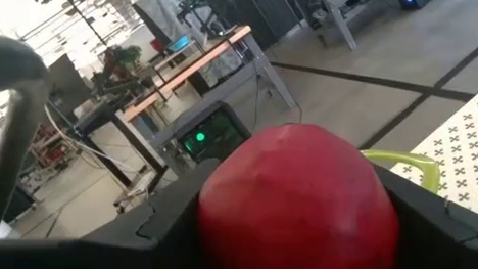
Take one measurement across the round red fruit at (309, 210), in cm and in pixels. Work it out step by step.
Physical size ≈ 4.3 cm
Edge pixels: (199, 210), (393, 210)
Size in the image = 393 - 199 = 194 px
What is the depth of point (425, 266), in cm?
6.7
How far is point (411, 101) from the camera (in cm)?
214.1
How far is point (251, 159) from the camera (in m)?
0.07
